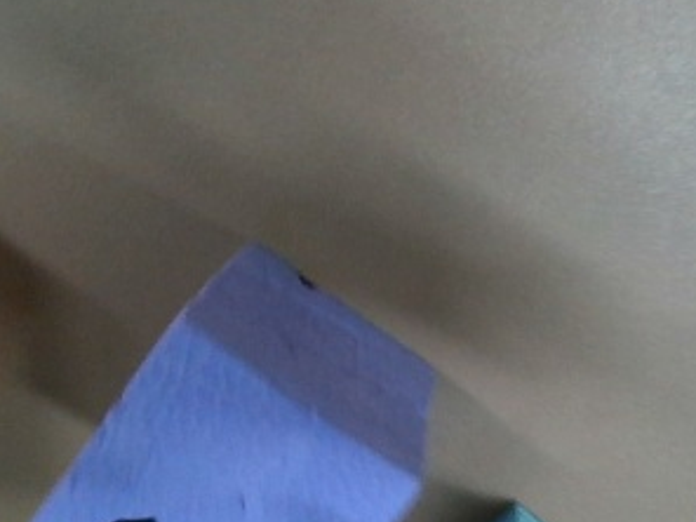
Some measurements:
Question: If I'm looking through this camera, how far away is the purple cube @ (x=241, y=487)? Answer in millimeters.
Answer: 184 mm

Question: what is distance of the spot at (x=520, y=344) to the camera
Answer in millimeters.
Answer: 232 mm

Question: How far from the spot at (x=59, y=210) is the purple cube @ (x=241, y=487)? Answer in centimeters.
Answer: 9.5 cm

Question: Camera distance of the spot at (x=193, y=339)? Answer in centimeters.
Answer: 18.0 cm

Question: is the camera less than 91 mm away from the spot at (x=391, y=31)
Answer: No

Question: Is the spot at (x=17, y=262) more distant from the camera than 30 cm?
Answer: No

